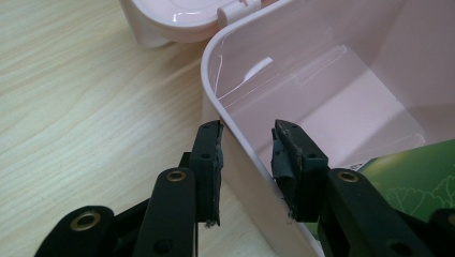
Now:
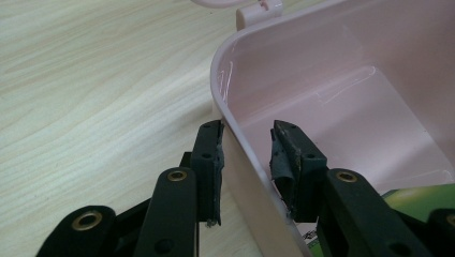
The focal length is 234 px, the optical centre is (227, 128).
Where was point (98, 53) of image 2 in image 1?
[90, 51]
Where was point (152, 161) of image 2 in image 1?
[156, 155]
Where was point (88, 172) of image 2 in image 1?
[93, 171]
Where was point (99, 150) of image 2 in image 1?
[102, 148]
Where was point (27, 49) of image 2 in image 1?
[15, 51]
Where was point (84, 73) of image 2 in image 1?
[78, 72]
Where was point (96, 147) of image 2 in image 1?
[98, 145]
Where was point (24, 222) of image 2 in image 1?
[34, 224]
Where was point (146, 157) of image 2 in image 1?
[150, 152]
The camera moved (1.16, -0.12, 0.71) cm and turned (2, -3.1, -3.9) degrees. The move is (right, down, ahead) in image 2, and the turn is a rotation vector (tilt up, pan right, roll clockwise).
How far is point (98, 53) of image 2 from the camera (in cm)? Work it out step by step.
Match in image 1: (90, 51)
Lens distortion: small
With the camera's turn undone = (90, 51) rotated by (-2, 3.1, 3.9) degrees = (113, 54)
Parallax in x = 113 - 98 = 15 px
Pixels from centre = 113 - 227 = -114 px
Depth = (focal length * move right - pixels from centre * move ahead) / parallax = (234 * 1.16 - (-114) * 0.71) / 15 = (271.44 - (-80.94)) / 15 = 352.38 / 15 = 23.5 cm
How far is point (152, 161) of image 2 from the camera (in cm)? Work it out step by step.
Match in image 1: (156, 155)
Lens distortion: small
With the camera's turn undone = (156, 155) rotated by (-2, 3.1, 3.9) degrees = (167, 158)
Parallax in x = 167 - 152 = 15 px
Pixels from centre = 167 - 227 = -60 px
Depth = (focal length * move right - pixels from centre * move ahead) / parallax = (234 * 1.16 - (-60) * 0.71) / 15 = (271.44 - (-42.6)) / 15 = 314.04 / 15 = 20.9 cm
